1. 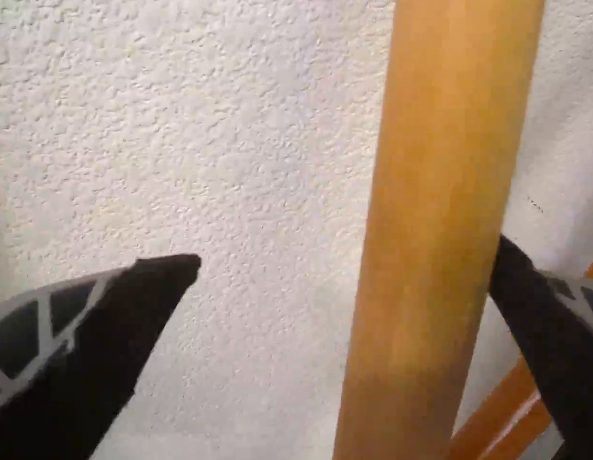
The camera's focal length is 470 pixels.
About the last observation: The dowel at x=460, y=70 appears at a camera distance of 3.3in.
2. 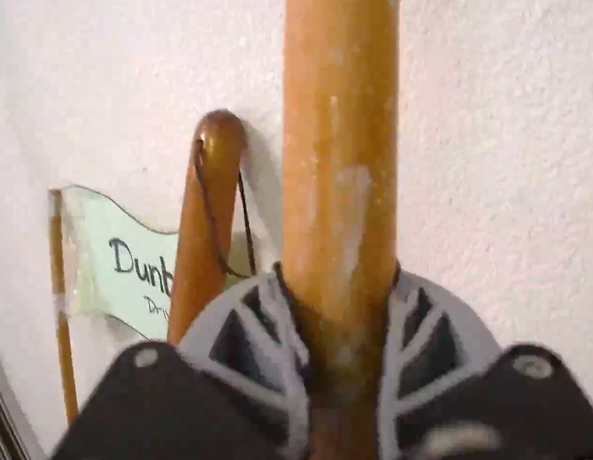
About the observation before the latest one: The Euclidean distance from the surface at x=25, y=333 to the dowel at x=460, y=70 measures 3.6in.
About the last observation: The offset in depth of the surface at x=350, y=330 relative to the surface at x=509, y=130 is -4.6in.
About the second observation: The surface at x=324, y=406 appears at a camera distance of 4.0in.
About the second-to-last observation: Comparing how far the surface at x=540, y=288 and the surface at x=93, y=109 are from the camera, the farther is the surface at x=93, y=109.
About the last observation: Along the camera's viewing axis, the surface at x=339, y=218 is 3.4in out.
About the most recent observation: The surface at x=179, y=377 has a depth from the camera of 3.2in.
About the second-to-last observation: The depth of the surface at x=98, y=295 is 3.5in.
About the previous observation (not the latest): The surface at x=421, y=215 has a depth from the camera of 3.6in.
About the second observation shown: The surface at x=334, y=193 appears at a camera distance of 3.4in.
